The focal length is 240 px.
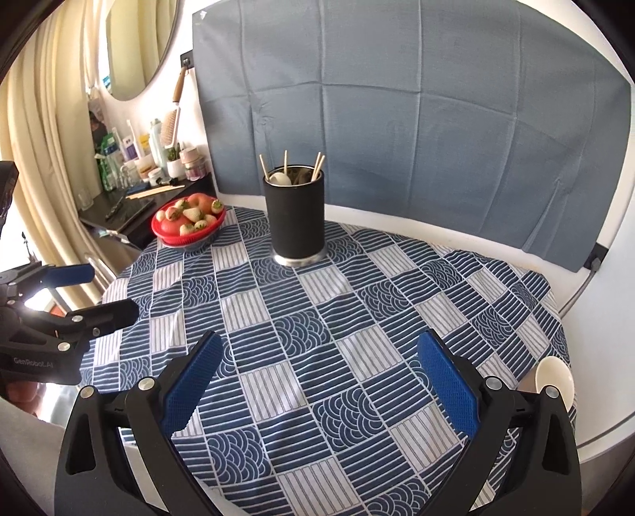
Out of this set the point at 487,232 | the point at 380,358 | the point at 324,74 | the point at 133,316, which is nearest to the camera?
the point at 133,316

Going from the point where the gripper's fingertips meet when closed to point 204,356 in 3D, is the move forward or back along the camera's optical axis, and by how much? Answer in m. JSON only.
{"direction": "back", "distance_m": 0.037}

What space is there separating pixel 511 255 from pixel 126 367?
0.846 metres

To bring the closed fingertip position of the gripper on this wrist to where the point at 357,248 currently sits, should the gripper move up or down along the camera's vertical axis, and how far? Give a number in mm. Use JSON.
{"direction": "up", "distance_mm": 67}

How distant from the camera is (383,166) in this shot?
0.495 meters

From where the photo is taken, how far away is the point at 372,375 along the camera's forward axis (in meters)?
0.300

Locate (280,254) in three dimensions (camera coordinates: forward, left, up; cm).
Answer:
(46.4, 6.9, 1.8)

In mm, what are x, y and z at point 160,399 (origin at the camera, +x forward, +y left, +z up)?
(60, 53, -46)

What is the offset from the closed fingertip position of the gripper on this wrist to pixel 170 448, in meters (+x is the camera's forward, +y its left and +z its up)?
(-0.087, 0.040, -0.013)

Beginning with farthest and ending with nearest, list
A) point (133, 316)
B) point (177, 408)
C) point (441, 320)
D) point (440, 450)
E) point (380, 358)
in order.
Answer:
point (441, 320)
point (380, 358)
point (440, 450)
point (133, 316)
point (177, 408)

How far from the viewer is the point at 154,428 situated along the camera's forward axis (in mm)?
47

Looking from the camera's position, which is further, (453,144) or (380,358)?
(453,144)

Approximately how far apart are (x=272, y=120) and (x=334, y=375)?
553 millimetres

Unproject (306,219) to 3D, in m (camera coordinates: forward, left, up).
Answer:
(0.407, 0.017, 0.075)

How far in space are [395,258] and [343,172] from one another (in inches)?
9.30

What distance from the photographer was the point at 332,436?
0.239 m

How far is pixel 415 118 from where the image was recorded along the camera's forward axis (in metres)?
0.398

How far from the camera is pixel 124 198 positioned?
2.090 feet

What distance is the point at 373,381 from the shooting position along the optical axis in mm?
292

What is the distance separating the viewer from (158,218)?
0.455 meters

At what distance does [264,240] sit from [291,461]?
1.384 ft

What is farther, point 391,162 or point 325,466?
point 391,162

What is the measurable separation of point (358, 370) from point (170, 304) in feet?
1.132

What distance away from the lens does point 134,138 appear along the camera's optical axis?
0.597 m

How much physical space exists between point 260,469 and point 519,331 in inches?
18.33

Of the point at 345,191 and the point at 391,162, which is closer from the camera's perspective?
the point at 391,162

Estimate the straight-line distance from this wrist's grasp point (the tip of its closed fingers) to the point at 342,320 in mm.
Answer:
247
